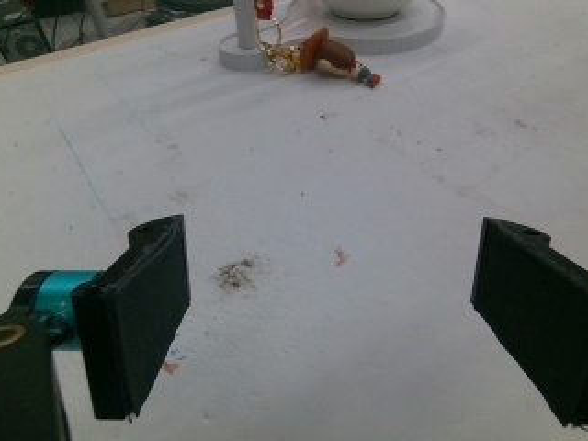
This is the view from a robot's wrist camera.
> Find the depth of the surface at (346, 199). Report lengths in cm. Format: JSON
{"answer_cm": 24.8}
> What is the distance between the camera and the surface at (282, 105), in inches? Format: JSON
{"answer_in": 13.2}
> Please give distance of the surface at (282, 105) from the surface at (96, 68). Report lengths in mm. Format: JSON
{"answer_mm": 205}
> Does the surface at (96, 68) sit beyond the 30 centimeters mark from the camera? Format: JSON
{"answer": true}
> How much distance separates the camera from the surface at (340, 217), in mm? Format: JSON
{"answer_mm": 237}
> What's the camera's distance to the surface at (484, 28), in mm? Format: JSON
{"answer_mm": 442}
